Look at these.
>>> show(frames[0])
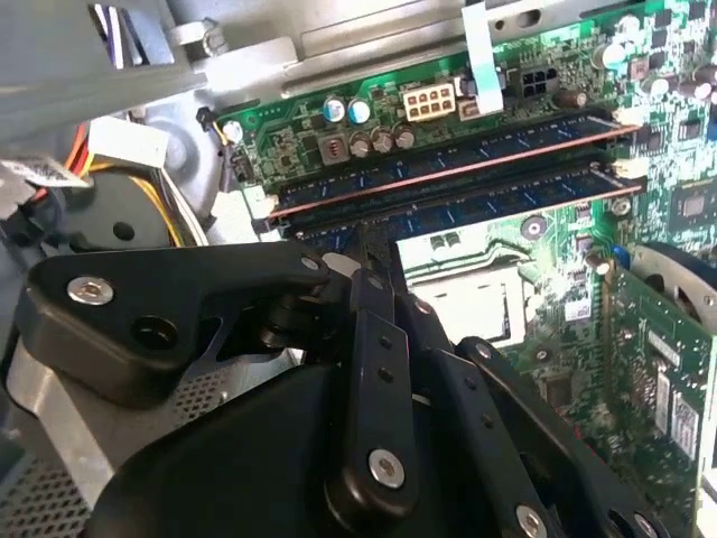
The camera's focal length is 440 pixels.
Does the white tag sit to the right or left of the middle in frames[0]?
Left.

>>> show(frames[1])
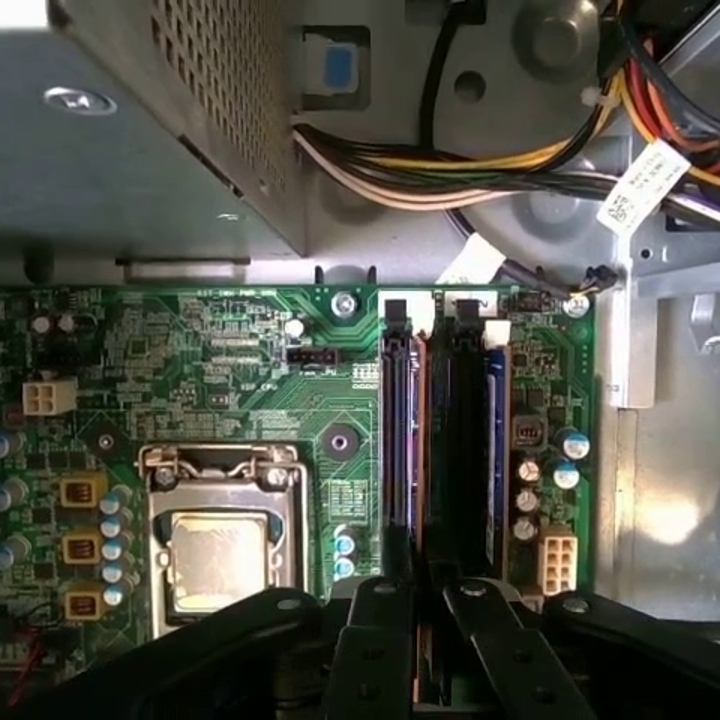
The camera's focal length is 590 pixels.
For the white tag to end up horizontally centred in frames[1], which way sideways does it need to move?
Left.

